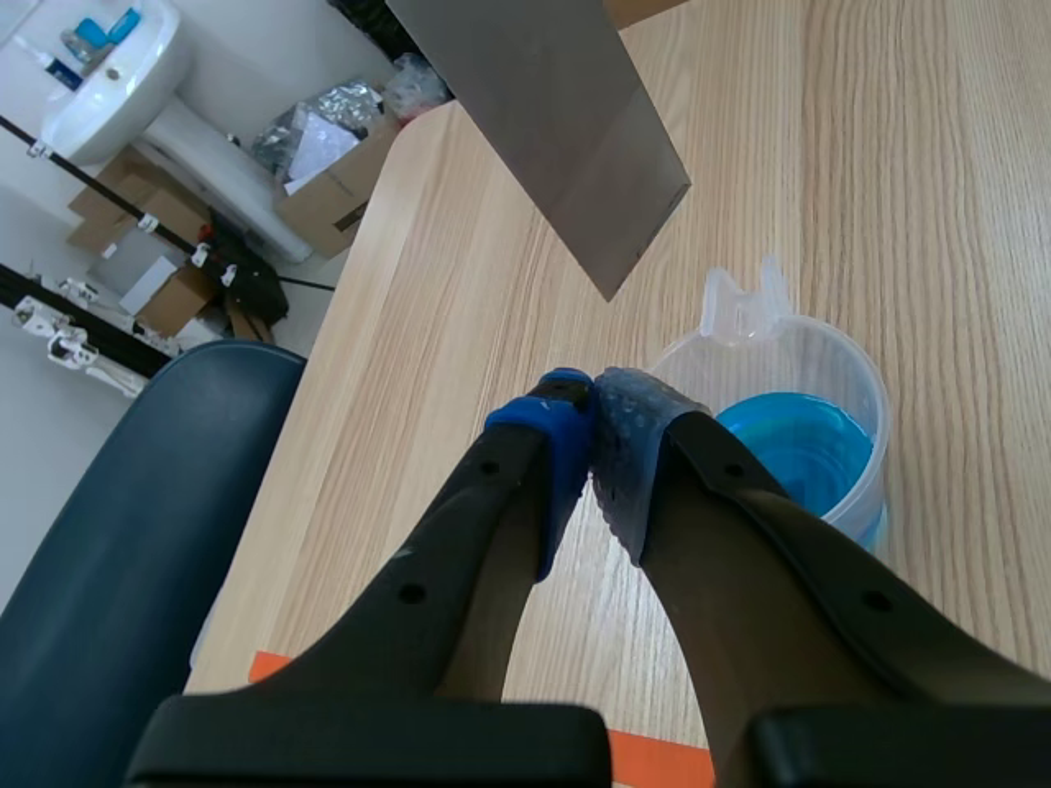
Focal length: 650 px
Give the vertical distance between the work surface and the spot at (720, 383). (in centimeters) 5.8cm
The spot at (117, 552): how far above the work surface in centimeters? 3.7cm
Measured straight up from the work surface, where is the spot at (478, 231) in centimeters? 0.0cm
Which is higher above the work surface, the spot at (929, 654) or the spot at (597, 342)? the spot at (929, 654)
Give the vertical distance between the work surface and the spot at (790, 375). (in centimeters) 5.2cm
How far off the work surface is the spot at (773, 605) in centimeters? 21.3cm
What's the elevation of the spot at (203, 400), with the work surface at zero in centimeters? 4.4cm
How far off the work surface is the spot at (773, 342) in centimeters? 7.4cm
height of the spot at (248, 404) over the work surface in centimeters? 1.9cm
